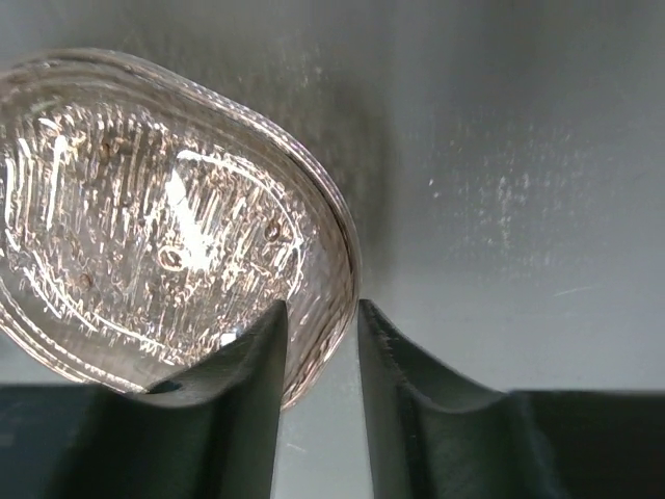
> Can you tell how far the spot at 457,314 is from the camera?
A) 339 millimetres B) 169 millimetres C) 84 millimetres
B) 169 millimetres
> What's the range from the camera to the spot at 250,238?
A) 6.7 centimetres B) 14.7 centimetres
B) 14.7 centimetres
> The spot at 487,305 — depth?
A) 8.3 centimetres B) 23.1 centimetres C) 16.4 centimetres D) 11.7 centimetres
C) 16.4 centimetres
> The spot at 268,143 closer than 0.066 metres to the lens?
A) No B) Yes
A) No
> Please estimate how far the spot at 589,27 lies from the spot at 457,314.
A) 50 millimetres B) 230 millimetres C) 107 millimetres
C) 107 millimetres
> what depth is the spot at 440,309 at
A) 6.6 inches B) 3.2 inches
A) 6.6 inches
